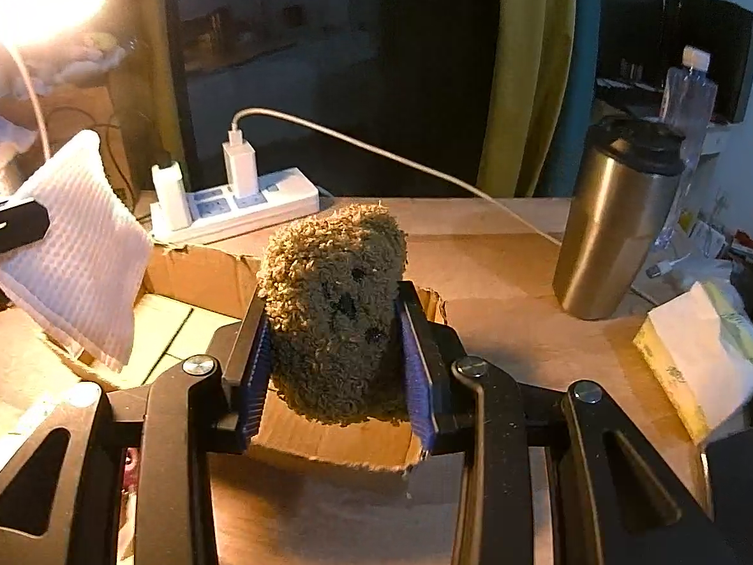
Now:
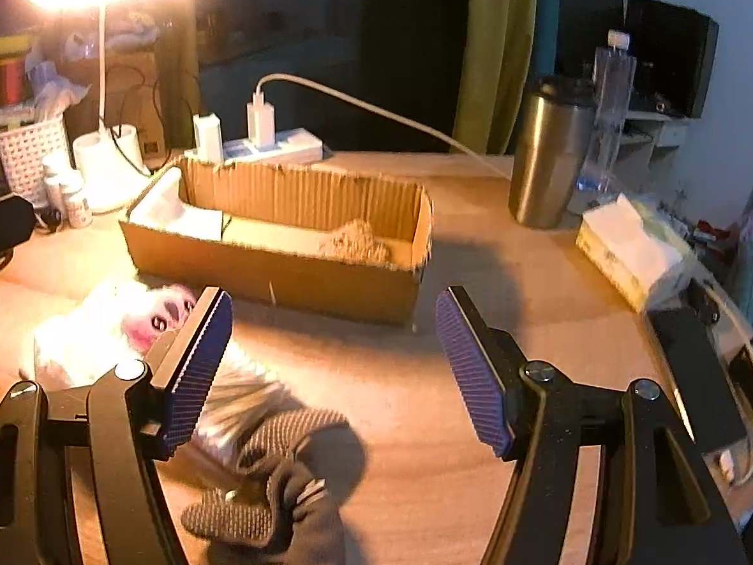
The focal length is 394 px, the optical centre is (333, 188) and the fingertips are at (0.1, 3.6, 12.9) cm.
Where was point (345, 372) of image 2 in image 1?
[312, 557]
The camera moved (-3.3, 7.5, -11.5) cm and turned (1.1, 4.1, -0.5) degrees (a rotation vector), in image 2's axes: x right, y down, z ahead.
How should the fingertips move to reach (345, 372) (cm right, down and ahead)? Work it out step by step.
Same point in image 1: (312, 557)
Lens distortion: too large to triangulate
Depth ~ 25.7 cm
Right of the camera ~ 0.8 cm
Down from the camera ~ 13.0 cm
From the fingertips = (right, down, depth) - fingertips = (0.8, 13.0, 25.7) - (0.1, 3.6, 12.9) = (0.7, 9.4, 12.8) cm
Is that point where the fingertips would close? no
